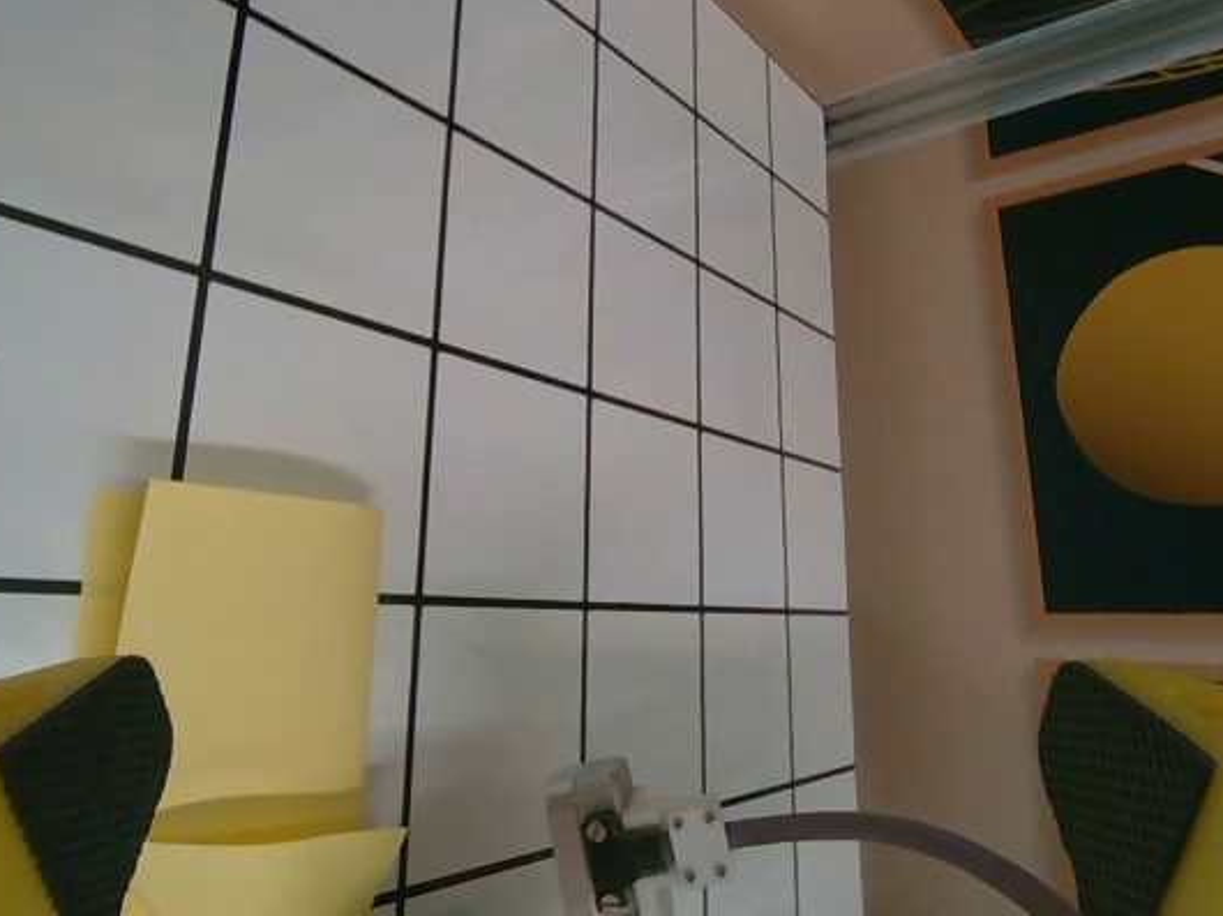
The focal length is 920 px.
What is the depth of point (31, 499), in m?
0.244
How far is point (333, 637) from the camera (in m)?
0.311
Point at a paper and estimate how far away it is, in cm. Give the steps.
Location: (254, 587)
Edges: (234, 797), (256, 494)
Apparent size = √((256 − 234)² + (797 − 494)²) = 304 px
Actual size ≈ 9.2 cm
Depth = focal length × actual size / apparent size = 920 × 9.2 / 304 = 27.8 cm
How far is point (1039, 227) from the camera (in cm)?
69.4
